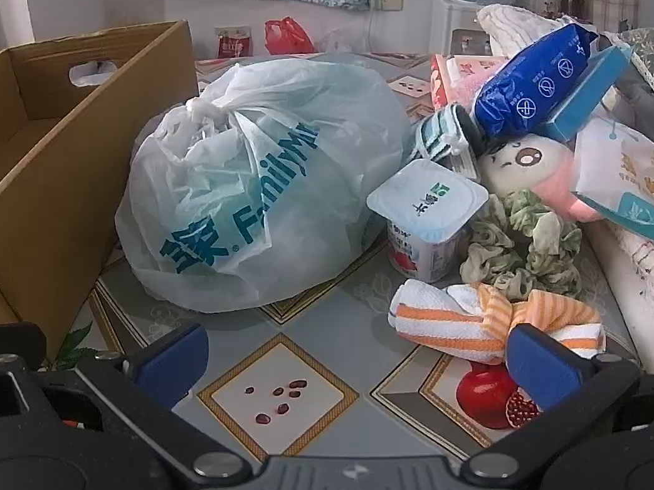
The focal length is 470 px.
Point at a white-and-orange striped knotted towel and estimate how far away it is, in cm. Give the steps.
Pixel: (474, 321)
Endpoints: (490, 363), (498, 290)
Apparent size = √((498 - 490)² + (363 - 290)²) = 73 px
True size ≈ 4.5 cm
Depth = focal length × true size / apparent size = 470 × 4.5 / 73 = 29.0 cm
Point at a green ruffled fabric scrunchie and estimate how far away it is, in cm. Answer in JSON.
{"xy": [525, 244], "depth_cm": 32.2}
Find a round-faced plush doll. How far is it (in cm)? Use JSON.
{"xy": [525, 164], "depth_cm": 34.0}
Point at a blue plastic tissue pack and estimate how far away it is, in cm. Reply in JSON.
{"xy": [531, 83], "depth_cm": 35.6}
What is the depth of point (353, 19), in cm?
188.3
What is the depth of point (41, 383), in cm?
7.3
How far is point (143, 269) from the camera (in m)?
0.306
